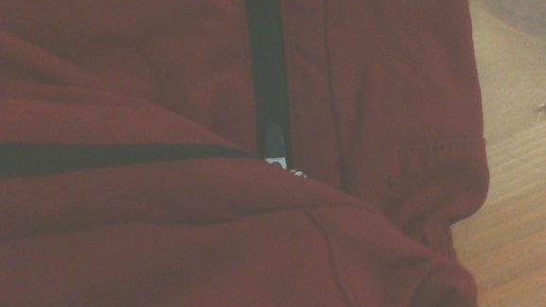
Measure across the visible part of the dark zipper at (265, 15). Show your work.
Real size ≈ 1.1 cm
Edge pixels: (247, 18), (280, 14)
Apparent size = √((280 - 247)² + (18 - 14)²) = 33 px
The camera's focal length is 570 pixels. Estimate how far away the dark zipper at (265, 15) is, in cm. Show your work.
Distance from the camera = focal length × real size / apparent size = 570 × 1.1 / 33 = 19.0 cm
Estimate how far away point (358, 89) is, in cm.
18.2
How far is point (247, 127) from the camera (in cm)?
17.9
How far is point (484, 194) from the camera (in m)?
0.181
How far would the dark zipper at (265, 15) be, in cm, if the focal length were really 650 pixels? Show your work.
Distance from the camera = focal length × real size / apparent size = 650 × 1.1 / 33 = 21.7 cm
